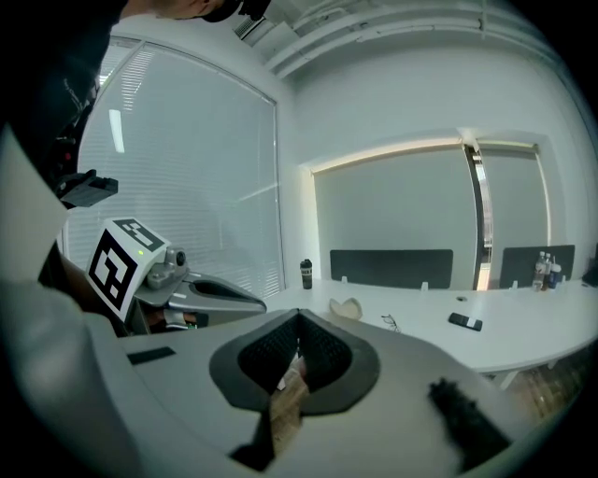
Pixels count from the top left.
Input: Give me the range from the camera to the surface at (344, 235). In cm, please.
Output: 116.1 centimeters
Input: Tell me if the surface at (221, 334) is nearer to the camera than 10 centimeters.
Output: yep
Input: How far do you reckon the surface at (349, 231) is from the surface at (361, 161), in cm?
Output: 59.7 centimeters
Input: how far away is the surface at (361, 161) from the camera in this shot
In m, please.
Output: 1.030 meters
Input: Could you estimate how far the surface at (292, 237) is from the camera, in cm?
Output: 110.8 centimeters
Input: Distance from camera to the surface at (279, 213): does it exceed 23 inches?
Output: yep
